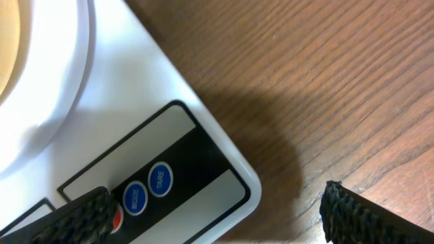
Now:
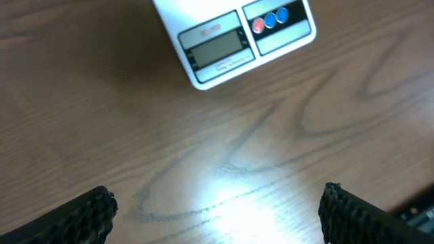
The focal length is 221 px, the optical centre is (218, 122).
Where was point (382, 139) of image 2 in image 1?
out of view
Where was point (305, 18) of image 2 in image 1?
[225, 169]
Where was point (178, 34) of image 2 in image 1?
out of view
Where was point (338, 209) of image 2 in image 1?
on the gripper
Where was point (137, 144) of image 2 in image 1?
out of view
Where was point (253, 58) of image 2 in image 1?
out of view
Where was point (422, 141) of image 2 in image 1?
out of view
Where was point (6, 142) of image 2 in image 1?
out of view
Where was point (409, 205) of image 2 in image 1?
out of view
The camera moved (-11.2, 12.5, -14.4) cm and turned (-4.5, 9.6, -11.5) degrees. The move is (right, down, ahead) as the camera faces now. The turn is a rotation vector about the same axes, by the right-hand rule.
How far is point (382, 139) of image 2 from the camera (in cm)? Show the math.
In image 1: out of view, so can't triangulate
Depth by eye ≈ 27.9 cm
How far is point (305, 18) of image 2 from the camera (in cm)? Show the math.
In image 1: (225, 169)
Lens distortion: small
Corrected for the turn = (225, 169) rotated by (4.5, -9.6, 11.5) degrees = (180, 148)
Shift in y = 148 - 18 = 130 px
Pixels from centre = 148 - 122 = 26 px
Depth = (focal length * move down - pixels from centre * move ahead) / shift = (221 * 12.5 - 26 * (-14.4)) / 130 = (2762.5 - (-374.4)) / 130 = 3136.9 / 130 = 24.1 cm
